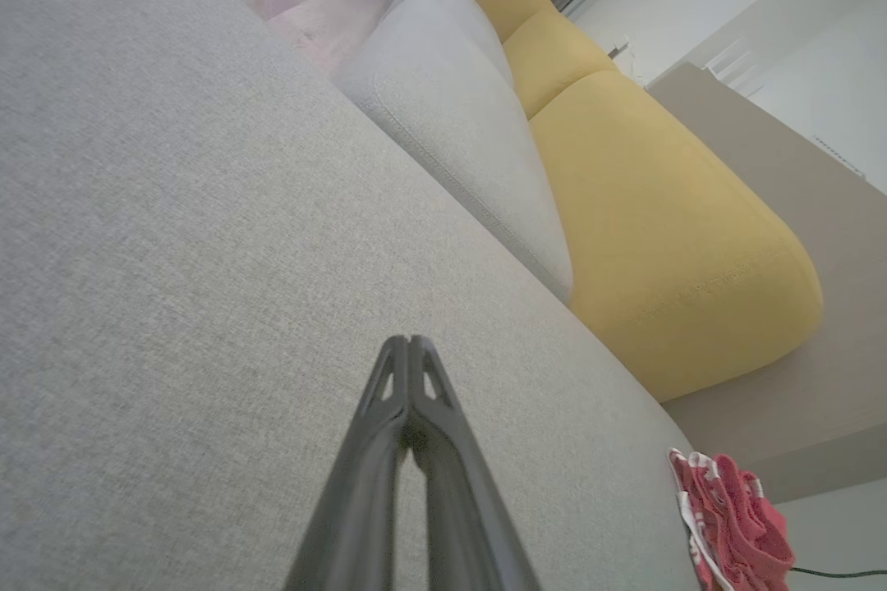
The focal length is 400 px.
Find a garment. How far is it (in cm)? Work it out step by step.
Location: (729, 521)
Opposite edges: (688, 529), (774, 508)
Apparent span = sqrt((774 - 688)^2 + (529 - 508)^2) = 89 px
Physical span: about 9.6 cm
Depth = focal length * physical span / apparent span = 400 * 9.6 / 89 = 43.1 cm
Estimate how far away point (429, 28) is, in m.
0.946
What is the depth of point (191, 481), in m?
0.148
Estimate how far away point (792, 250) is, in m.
0.636
